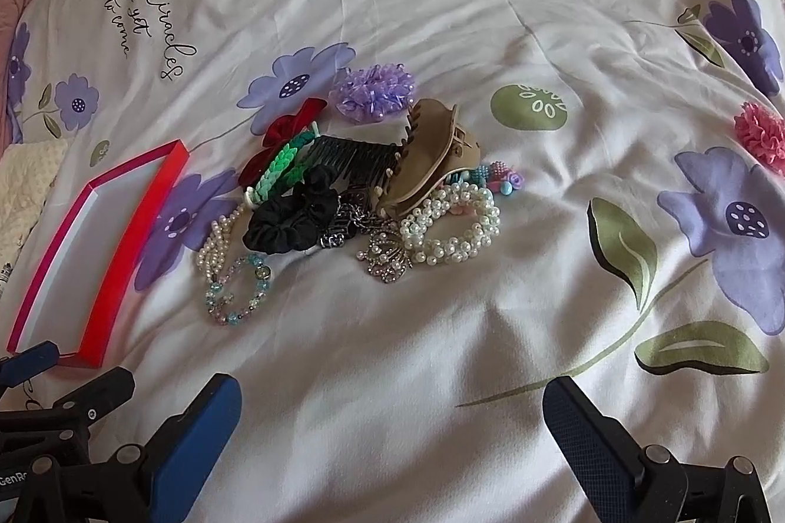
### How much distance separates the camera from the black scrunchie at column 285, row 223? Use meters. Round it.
0.25 meters

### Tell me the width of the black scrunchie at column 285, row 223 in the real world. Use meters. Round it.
0.07 meters

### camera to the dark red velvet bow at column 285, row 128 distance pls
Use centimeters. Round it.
35 centimeters

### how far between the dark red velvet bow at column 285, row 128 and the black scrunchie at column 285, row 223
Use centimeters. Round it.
15 centimeters

